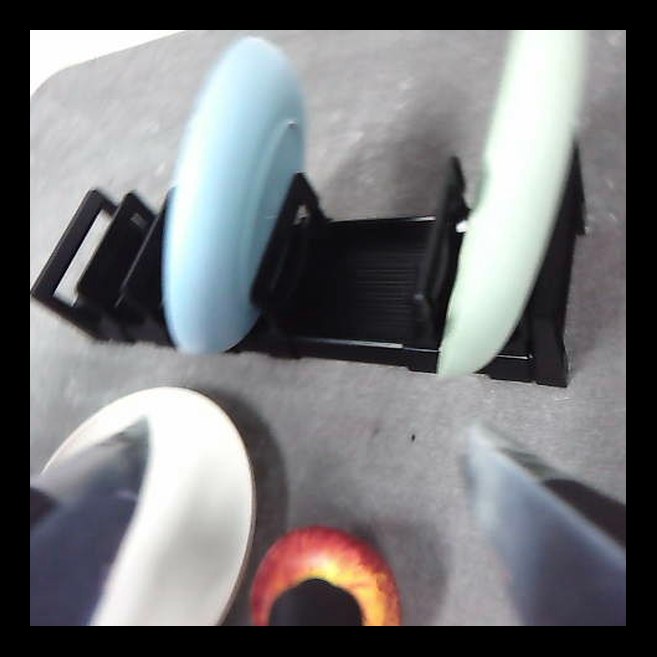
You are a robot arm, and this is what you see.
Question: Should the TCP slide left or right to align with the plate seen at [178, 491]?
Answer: left

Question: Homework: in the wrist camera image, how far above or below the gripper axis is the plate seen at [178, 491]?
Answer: 0.175 m down

